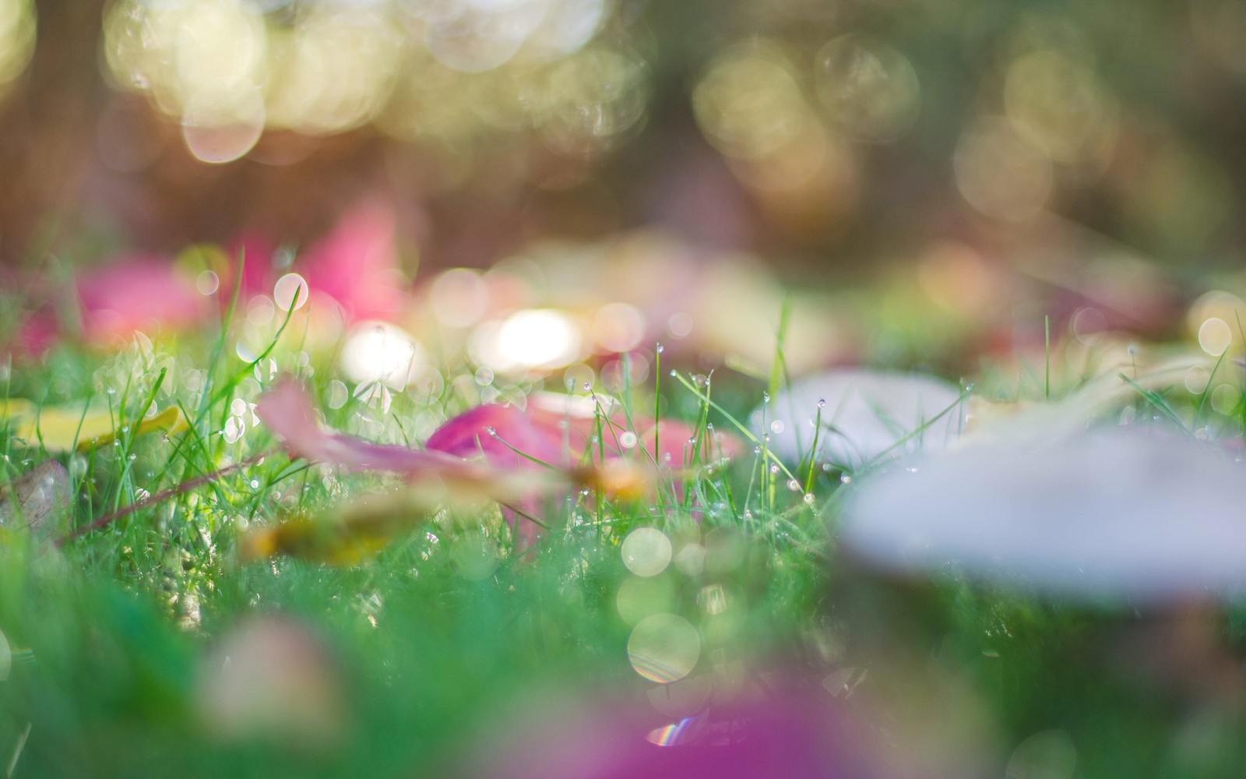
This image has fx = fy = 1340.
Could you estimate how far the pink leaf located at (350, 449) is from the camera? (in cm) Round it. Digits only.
28
